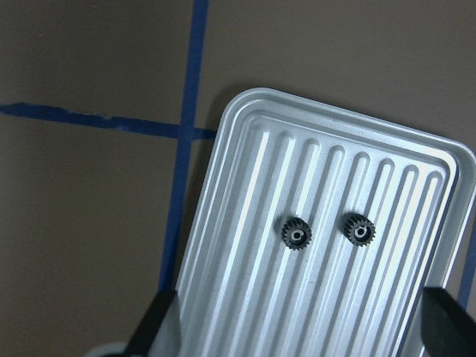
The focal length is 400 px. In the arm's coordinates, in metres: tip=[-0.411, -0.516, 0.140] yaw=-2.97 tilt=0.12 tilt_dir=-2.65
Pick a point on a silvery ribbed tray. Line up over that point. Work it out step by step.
Silvery ribbed tray: at (315, 162)
Going straight down, the gripper lands at: (263, 218)
Offset right in the image ≈ 0.040 m
Offset up in the image ≈ 0.041 m
Image right, in the arm's axes = (cos(yaw), sin(yaw)) = (cos(-2.97), sin(-2.97)) = (-0.985, -0.171)
Image up, in the arm's axes = (-sin(yaw), cos(yaw)) = (0.171, -0.985)
Move = offset right × image right + offset up × image up = 0.040 × (-0.985, -0.171) + 0.041 × (0.171, -0.985) = (-0.032, -0.047) m
Target = tip + move = (-0.411, -0.516) + (-0.032, -0.047) = (-0.443, -0.563) m
Length of the move = √((-0.032)² + (-0.047)²) = 0.057 m
Lined up to begin with (within 0.02 m)? 0.057 ≥ 0.02, so no
